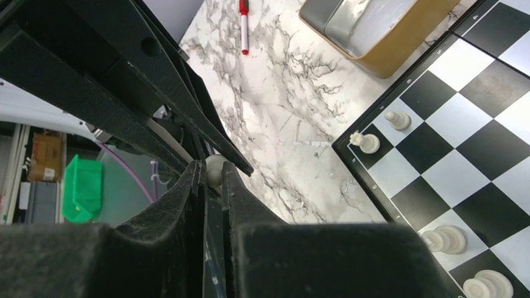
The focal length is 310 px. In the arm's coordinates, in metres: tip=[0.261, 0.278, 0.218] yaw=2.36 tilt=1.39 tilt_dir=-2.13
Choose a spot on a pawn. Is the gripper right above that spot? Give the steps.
Pawn: pixel (443, 240)
Spot straight below the gripper: (394, 207)
Error right in the picture ≈ 0.032 m
Error up in the picture ≈ -0.028 m
Picture right, in the arm's axes = (cos(yaw), sin(yaw)) = (cos(2.36), sin(2.36)) = (-0.710, 0.704)
Picture up, in the arm's axes = (-sin(yaw), cos(yaw)) = (-0.704, -0.710)
Move = error right × picture right + error up × picture up = 0.032 × (-0.710, 0.704) + (-0.028) × (-0.704, -0.710) = (-0.003, 0.042) m
New position = tip + move = (0.261, 0.278) + (-0.003, 0.042) = (0.258, 0.320) m
Length of the move = √((-0.003)² + 0.042²) = 0.042 m
Lined up (within 0.02 m)? 0.042 ≥ 0.02, so no
